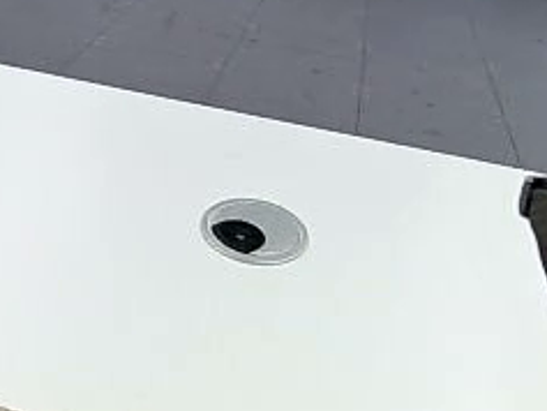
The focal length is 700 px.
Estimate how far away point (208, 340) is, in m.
0.301
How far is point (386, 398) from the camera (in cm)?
28.6
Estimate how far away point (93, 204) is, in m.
0.375
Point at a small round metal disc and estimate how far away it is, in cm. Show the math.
Pixel: (250, 229)
Edge pixels: (204, 232), (305, 232)
Size in the image = 305 − 204 = 101 px
Physical size ≈ 5.5 cm
Distance from the camera = focal length × physical size / size in the image = 700 × 5.5 / 101 = 38.1 cm
